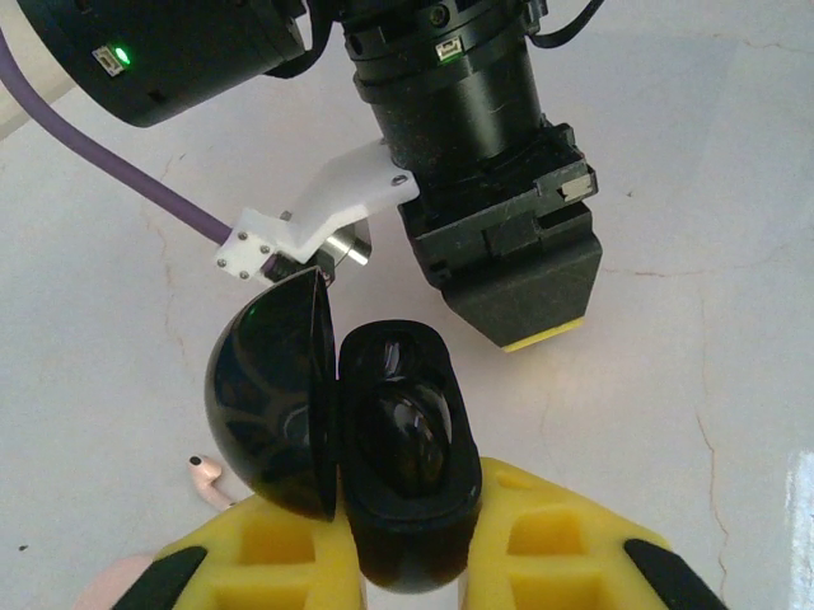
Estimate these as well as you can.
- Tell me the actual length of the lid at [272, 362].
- 1.2 inches
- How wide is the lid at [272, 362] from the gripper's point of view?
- 0.8 inches
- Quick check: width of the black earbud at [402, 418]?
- 0.5 inches
